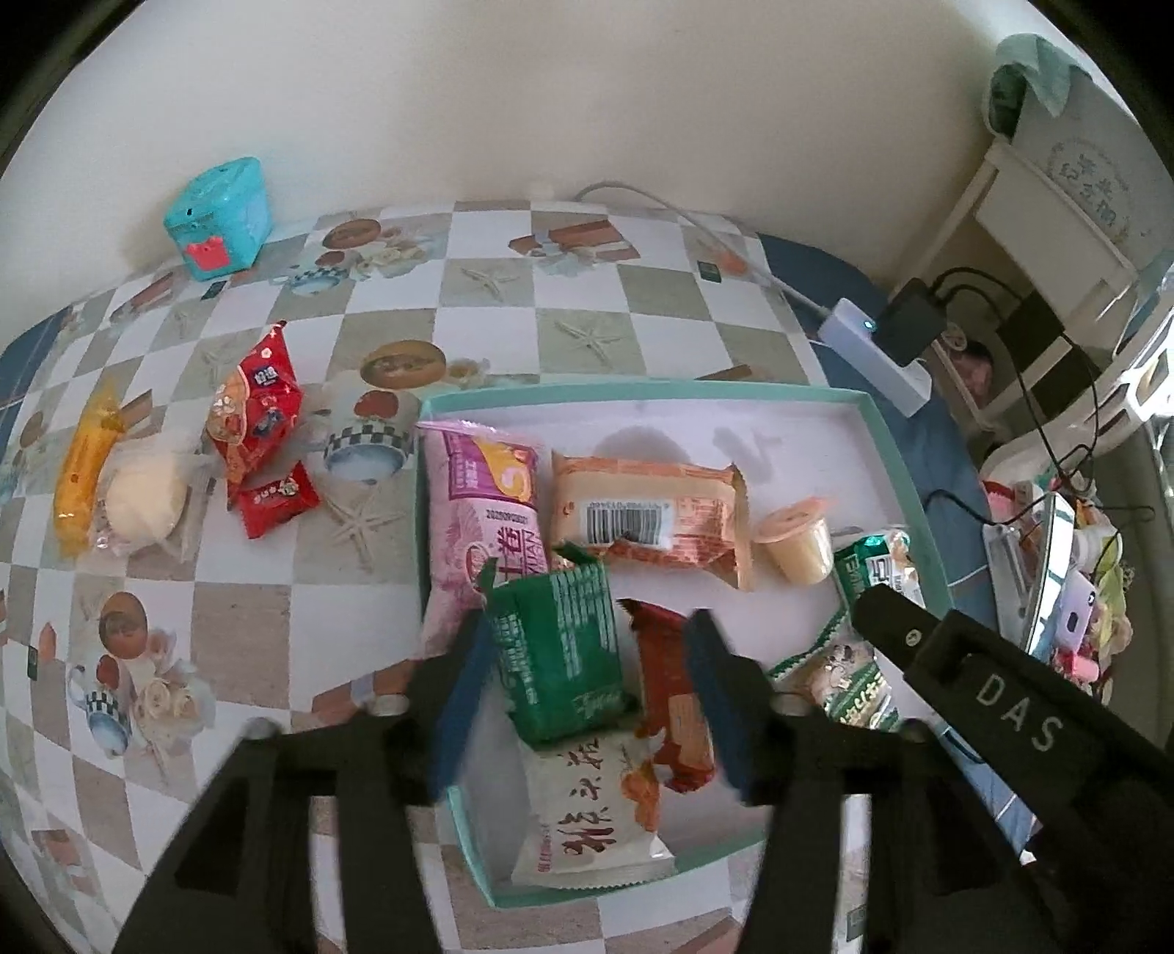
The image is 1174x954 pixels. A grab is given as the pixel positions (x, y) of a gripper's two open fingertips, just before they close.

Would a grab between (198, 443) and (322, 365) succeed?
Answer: Yes

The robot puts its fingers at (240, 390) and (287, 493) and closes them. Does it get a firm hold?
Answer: Yes

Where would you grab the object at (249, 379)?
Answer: [[200, 457], [332, 394]]

